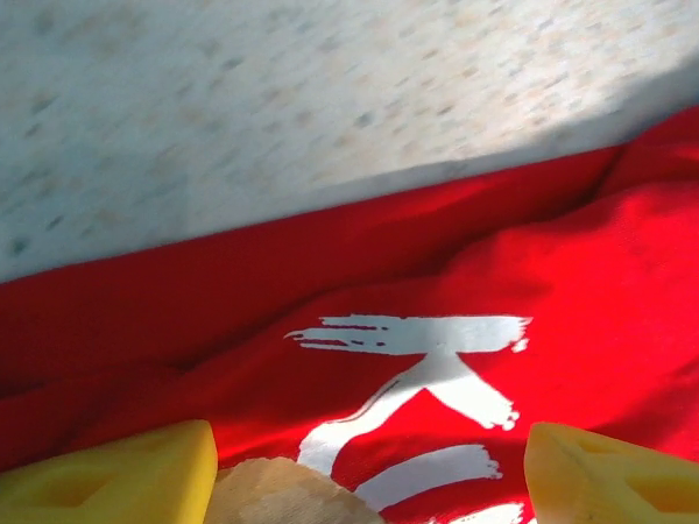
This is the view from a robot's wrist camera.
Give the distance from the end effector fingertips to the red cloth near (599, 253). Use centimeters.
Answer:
8.7cm
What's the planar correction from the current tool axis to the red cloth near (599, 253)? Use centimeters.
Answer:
right by 6.6cm, up by 2.0cm
